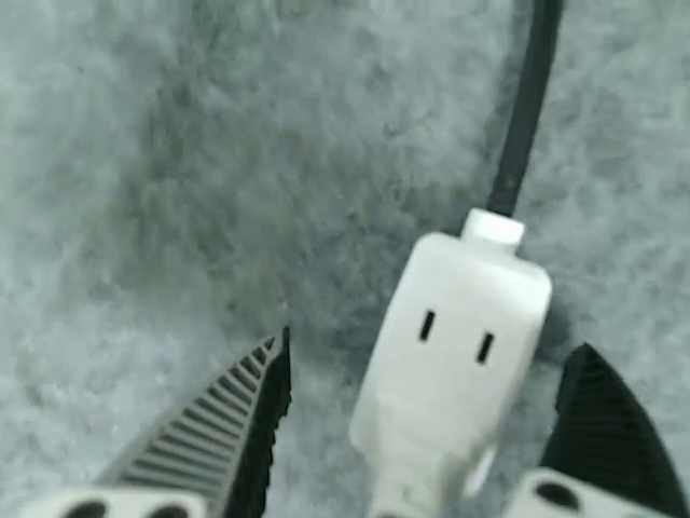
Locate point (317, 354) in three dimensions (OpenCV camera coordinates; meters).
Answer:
(-0.005, 0.026, 0.134)

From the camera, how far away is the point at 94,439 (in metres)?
0.14

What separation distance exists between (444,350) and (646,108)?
0.228ft

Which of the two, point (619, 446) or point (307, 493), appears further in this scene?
point (307, 493)

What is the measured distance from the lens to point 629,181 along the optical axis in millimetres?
113

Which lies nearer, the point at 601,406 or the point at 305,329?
the point at 601,406

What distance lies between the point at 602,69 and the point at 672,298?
0.06 meters

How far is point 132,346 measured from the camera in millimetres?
135

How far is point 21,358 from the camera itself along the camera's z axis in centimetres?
13.8

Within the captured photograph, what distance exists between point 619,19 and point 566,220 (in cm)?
4.4

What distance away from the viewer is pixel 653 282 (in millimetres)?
120

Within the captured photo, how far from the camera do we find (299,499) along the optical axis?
149mm

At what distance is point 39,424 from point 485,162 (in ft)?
0.48

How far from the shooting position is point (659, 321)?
0.12 meters

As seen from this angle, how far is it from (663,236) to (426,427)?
73 mm

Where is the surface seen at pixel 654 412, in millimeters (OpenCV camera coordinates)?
(86, 41, 131)

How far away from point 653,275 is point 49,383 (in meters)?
0.16

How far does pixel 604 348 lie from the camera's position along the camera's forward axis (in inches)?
4.99

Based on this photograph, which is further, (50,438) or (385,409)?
(50,438)

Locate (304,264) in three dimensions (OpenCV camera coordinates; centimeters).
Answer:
(-0.8, 0.1, 12.6)

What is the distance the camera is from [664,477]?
0.08m
